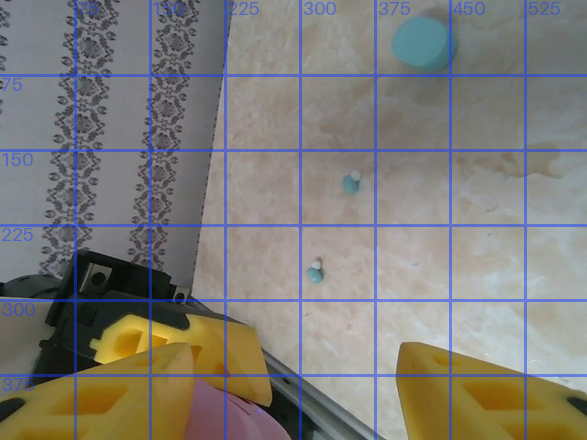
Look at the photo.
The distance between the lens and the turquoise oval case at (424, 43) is 32.1cm.
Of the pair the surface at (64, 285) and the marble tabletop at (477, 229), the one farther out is the marble tabletop at (477, 229).
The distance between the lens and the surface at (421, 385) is 7.7cm.
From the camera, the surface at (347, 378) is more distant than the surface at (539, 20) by 11.8cm.
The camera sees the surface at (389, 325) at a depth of 35.8cm.
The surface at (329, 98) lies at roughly 44.0cm from the camera.
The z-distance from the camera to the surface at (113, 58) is 59.3cm.
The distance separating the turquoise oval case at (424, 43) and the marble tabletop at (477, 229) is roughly 17.2cm.
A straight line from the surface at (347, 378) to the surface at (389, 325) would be 8.4cm long.
